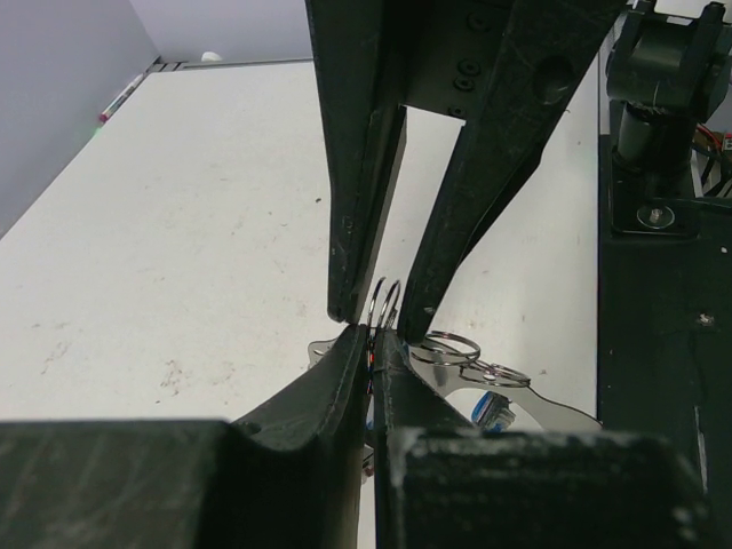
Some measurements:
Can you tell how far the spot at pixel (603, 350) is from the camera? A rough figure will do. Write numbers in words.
fourteen inches
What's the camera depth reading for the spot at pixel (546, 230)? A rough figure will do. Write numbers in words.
eighteen inches
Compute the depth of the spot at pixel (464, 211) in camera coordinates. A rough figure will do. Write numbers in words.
five inches
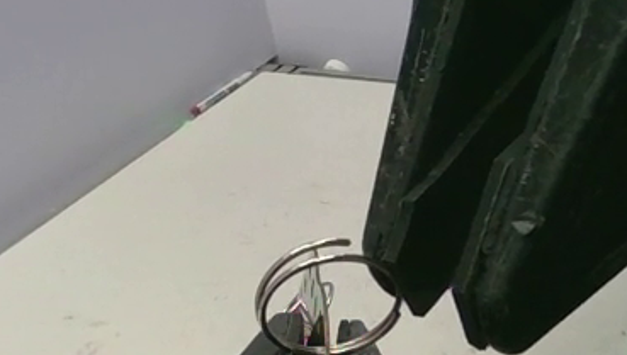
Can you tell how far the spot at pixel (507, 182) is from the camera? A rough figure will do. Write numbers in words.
four inches
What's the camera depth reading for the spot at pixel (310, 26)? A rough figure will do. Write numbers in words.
forty-two inches
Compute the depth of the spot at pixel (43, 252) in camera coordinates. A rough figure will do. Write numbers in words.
twenty-nine inches
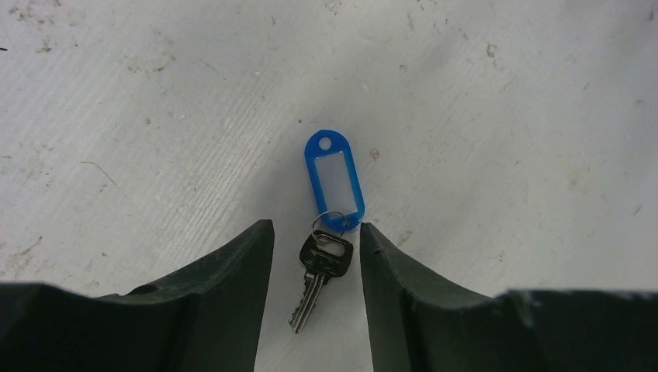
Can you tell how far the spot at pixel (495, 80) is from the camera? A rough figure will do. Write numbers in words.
seven inches
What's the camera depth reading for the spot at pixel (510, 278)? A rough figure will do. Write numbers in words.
seven inches
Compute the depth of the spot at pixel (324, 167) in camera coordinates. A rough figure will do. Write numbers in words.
six inches
